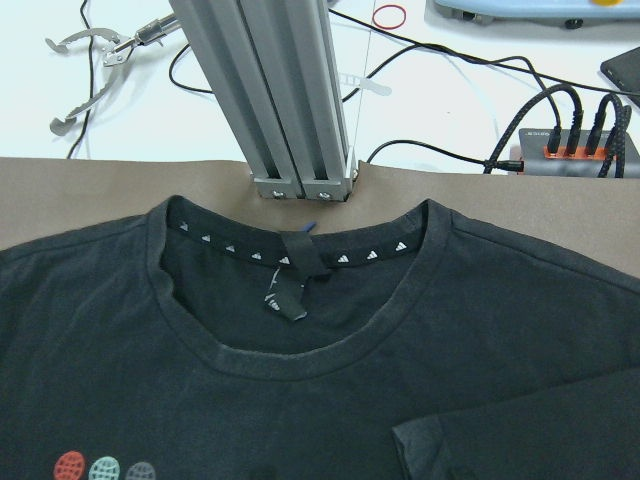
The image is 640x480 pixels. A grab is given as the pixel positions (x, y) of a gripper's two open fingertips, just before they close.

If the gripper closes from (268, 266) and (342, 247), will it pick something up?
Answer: Yes

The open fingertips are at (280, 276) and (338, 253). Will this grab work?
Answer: Yes

